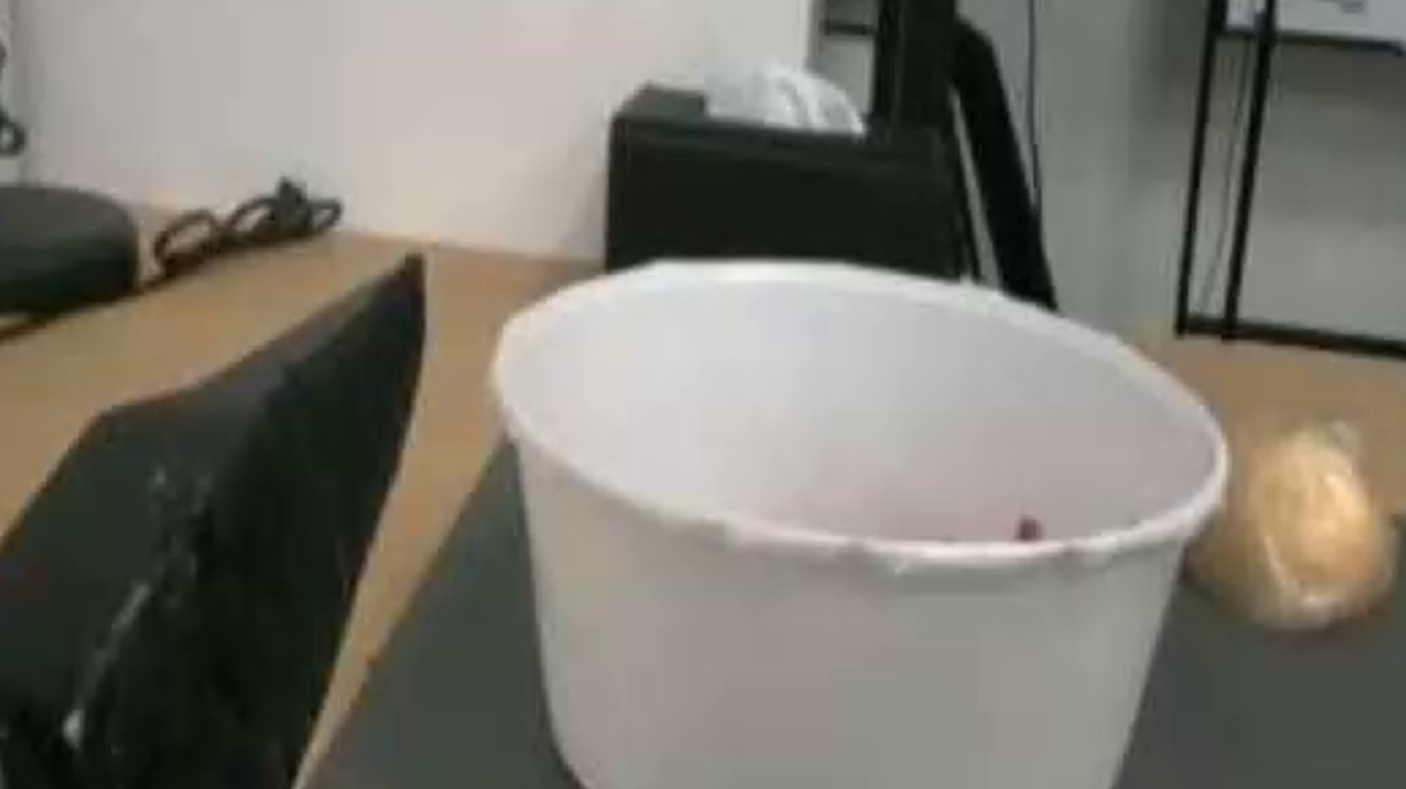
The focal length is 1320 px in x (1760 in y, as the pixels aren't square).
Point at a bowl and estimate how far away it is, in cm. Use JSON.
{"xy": [860, 572], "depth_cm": 31.5}
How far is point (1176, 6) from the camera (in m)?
3.089
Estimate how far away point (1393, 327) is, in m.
3.213
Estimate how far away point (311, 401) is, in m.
0.103
